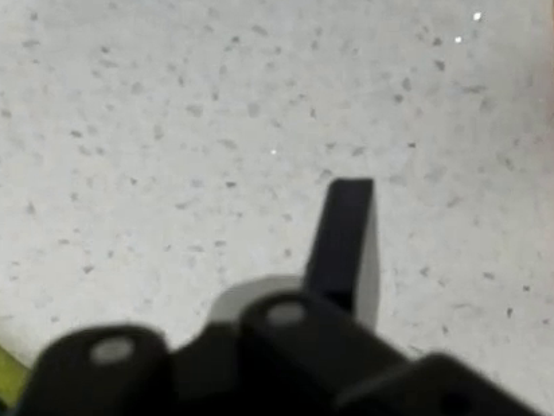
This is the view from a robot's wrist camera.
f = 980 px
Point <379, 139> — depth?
Close to 8.9 inches.

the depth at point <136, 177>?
It's about 10.0 inches away.

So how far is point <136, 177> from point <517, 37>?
They're about 4.1 inches apart.

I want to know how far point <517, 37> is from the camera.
Around 7.9 inches.

